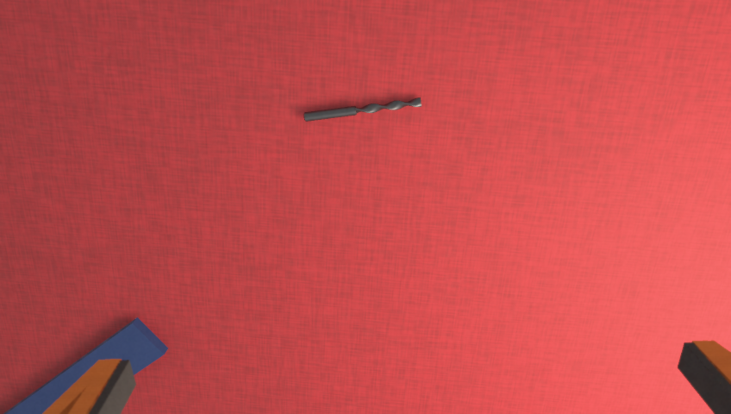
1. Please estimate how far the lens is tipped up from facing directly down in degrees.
21
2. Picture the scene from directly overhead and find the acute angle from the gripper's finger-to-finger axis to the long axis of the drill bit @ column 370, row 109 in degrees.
6
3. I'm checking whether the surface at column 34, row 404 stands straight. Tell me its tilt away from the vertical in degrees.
90
